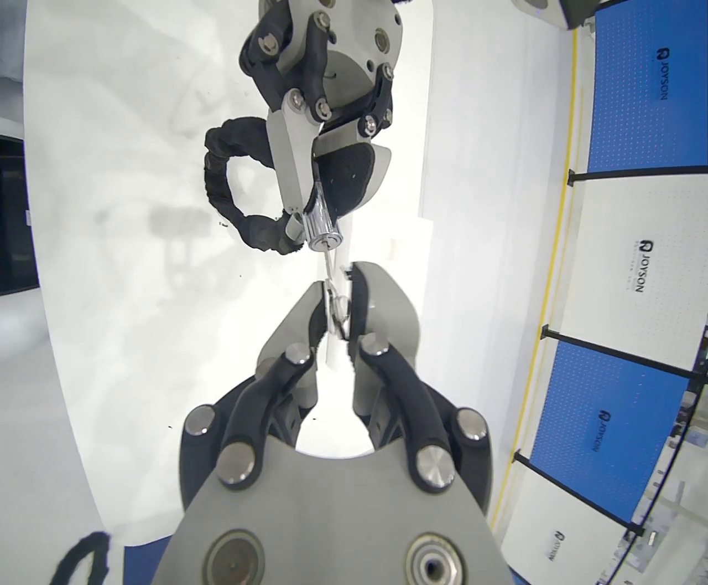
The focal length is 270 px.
### what depth is the spot at pixel [514, 552] at
Round it.
~10 ft

### Which is closer to the camera if you compare the spot at pixel [539, 218] and the keyhole seen at [325, 242]?
the keyhole seen at [325, 242]

### the depth at the spot at pixel [497, 404]? Round it.
~8 ft

